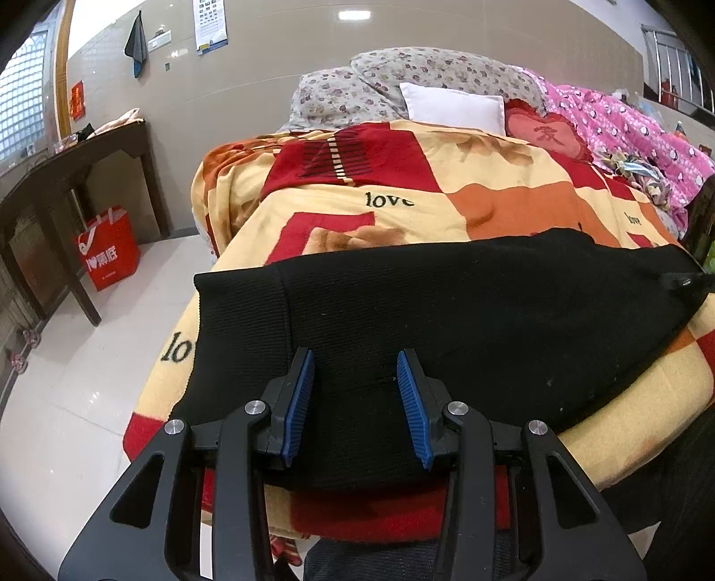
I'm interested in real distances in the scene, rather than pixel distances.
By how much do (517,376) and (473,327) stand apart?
3.5 centimetres

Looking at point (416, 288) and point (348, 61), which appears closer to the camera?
point (416, 288)

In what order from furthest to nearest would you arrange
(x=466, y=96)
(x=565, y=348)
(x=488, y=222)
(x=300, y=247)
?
(x=466, y=96) > (x=488, y=222) > (x=300, y=247) > (x=565, y=348)

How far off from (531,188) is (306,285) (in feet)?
1.17

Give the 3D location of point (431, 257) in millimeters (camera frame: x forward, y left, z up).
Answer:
(155, -45, 20)

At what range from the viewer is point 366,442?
0.10m

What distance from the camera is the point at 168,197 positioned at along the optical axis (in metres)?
1.34

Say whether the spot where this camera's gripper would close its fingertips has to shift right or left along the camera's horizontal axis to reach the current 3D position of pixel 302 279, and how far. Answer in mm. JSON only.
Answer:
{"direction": "left", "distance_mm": 27}

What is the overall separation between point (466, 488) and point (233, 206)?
1.654ft

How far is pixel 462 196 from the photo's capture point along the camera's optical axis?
0.30m

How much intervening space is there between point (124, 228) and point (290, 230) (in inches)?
56.82

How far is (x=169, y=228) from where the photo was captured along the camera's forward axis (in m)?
1.47

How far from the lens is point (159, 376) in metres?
0.13

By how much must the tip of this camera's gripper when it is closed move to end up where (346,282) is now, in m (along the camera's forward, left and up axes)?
(0.012, 0.004, 0.040)

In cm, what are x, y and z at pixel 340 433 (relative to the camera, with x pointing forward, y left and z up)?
(9.9, 0.5, -5.6)

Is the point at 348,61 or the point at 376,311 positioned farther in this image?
the point at 348,61

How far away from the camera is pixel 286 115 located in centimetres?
112.0

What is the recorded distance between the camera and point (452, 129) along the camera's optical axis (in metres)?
0.49

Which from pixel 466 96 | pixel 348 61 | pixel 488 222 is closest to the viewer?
pixel 488 222

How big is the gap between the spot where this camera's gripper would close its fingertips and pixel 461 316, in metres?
0.06

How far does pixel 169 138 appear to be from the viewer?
3.668 feet

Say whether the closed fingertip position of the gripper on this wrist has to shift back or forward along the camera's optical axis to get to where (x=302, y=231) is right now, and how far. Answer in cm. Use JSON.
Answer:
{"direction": "forward", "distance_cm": 11.4}

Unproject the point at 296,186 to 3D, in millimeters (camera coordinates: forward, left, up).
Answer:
(348, 77, 143)

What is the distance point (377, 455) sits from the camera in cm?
9.1

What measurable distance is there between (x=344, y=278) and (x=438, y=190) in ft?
0.81

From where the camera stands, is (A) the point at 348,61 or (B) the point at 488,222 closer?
(B) the point at 488,222

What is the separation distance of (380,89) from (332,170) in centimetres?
74.5
